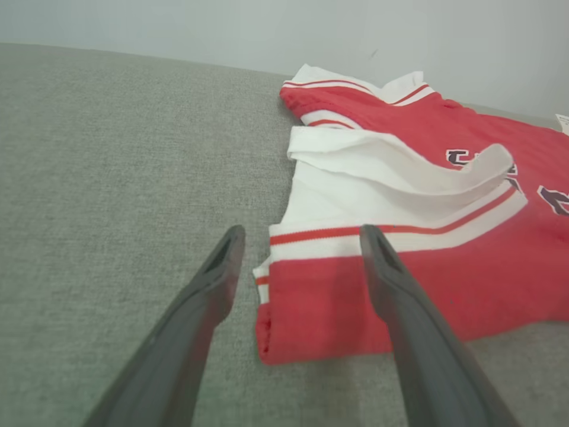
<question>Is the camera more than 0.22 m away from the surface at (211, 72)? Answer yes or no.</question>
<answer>yes</answer>
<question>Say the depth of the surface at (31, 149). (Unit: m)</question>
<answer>0.162 m</answer>
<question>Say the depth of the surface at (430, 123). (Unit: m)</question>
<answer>0.264 m</answer>
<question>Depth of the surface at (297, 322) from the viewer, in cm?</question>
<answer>11.1 cm</answer>
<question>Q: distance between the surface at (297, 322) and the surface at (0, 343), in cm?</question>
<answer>10.5 cm</answer>
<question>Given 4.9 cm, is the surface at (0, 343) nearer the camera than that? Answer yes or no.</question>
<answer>no</answer>
